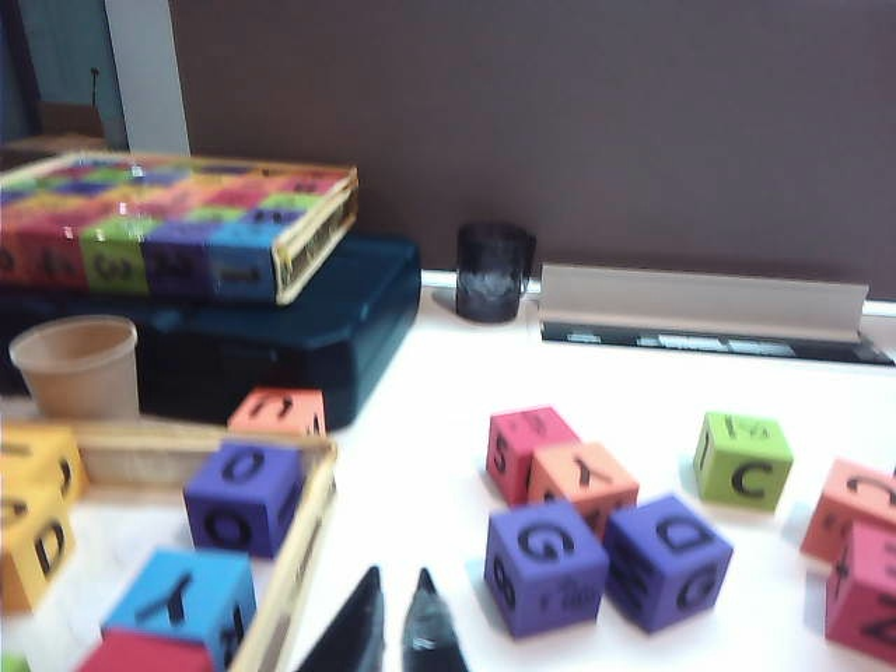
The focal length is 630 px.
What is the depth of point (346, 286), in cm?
56.0
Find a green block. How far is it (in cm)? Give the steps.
Position in the image: (742, 458)
Opposite edges: (735, 505), (750, 418)
Span in the image = sqrt((750 - 735)**2 + (505 - 418)**2) = 88 px
Actual span ~ 6.4 cm
Depth = focal length * actual span / span in the image = 630 * 6.4 / 88 = 45.8 cm
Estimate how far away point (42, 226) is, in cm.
51.4
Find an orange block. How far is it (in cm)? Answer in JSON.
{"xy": [860, 493], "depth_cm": 39.9}
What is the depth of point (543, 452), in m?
0.422
